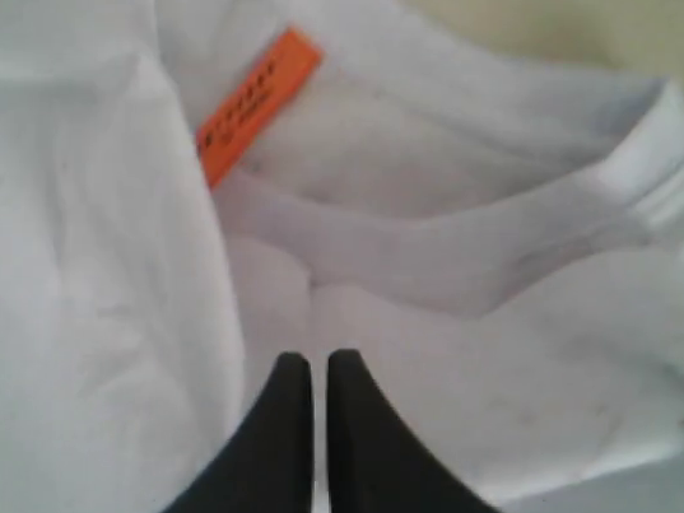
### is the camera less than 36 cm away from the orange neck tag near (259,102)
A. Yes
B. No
A

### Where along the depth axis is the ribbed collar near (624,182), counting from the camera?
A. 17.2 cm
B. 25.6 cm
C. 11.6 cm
A

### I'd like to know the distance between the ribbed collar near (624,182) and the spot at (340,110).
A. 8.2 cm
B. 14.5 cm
A

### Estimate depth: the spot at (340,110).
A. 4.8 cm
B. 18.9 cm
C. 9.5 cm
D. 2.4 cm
B

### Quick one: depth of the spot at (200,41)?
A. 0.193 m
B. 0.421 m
A

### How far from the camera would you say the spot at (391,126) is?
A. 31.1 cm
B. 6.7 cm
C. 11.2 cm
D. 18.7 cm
D

